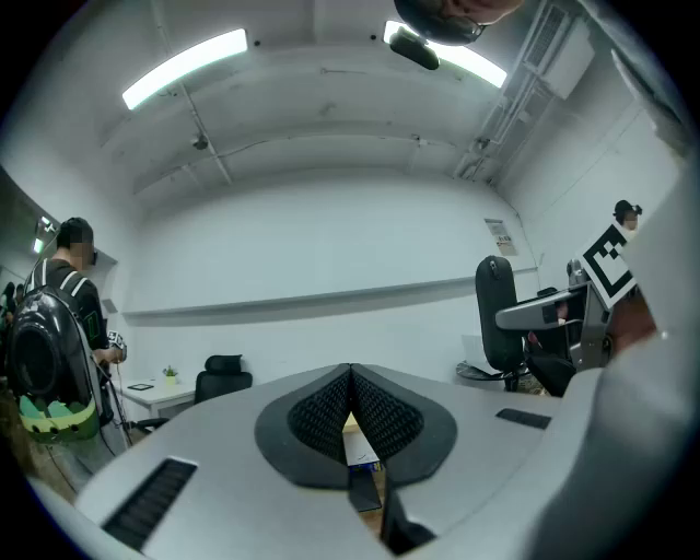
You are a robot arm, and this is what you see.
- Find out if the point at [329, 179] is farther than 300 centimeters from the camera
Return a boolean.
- false
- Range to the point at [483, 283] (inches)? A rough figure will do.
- Maybe 7 inches.
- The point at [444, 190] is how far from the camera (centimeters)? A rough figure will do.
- Its depth is about 199 centimeters.
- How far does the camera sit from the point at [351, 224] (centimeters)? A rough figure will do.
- Its depth is about 158 centimeters.
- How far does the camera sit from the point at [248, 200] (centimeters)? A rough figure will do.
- 163 centimeters.
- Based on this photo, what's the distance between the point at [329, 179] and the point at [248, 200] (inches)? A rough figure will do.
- They're about 39 inches apart.
